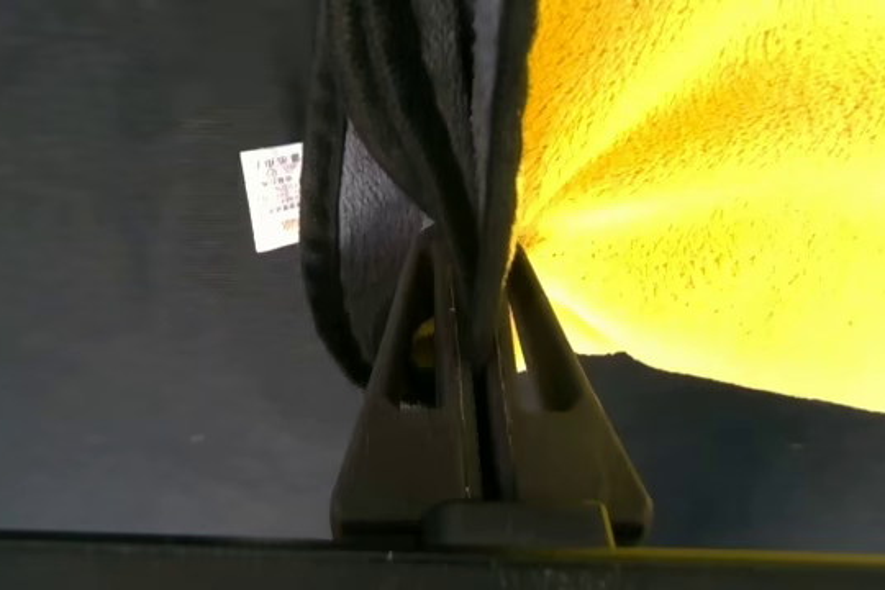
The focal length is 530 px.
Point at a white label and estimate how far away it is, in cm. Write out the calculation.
Pixel: (269, 163)
Endpoints: (270, 149), (285, 244)
Apparent span = √((285 − 270)² + (244 − 149)²) = 96 px
Physical span ≈ 2.8 cm
Depth = focal length × physical span / apparent span = 530 × 2.8 / 96 = 15.5 cm
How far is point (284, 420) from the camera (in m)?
0.19
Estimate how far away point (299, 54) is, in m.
0.14
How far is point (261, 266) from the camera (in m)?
0.16
